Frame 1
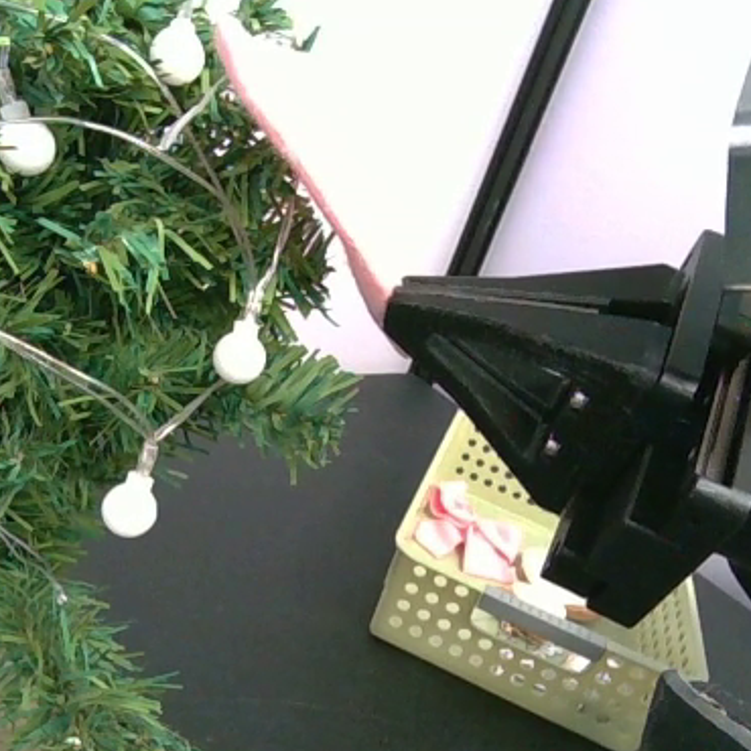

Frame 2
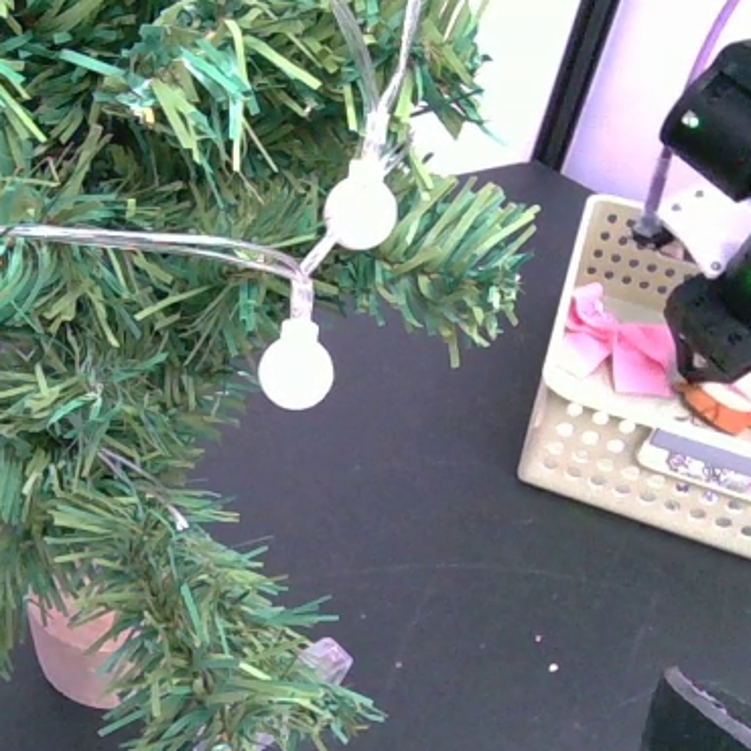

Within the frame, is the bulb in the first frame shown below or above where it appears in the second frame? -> below
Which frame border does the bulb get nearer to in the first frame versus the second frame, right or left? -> left
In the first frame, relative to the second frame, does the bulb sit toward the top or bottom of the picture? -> bottom
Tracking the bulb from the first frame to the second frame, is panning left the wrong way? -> yes
